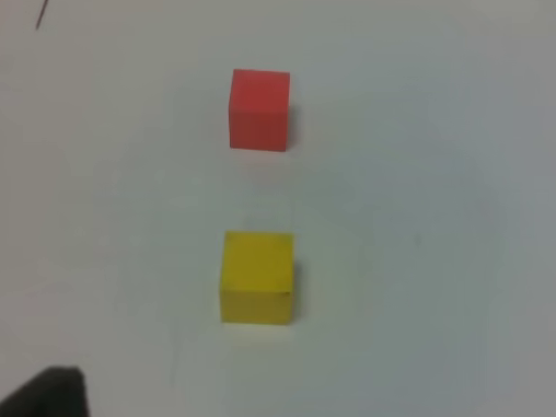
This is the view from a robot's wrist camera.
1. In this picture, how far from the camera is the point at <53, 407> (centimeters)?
10.4 centimeters.
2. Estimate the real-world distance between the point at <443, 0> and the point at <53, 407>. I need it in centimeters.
About 58.7 centimeters, straight-line.
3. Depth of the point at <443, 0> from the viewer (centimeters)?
I'd estimate 61.5 centimeters.
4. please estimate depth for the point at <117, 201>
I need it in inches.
Roughly 17.7 inches from the viewpoint.
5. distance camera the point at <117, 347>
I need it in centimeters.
Roughly 38.1 centimeters.
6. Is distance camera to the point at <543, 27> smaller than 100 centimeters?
Yes.
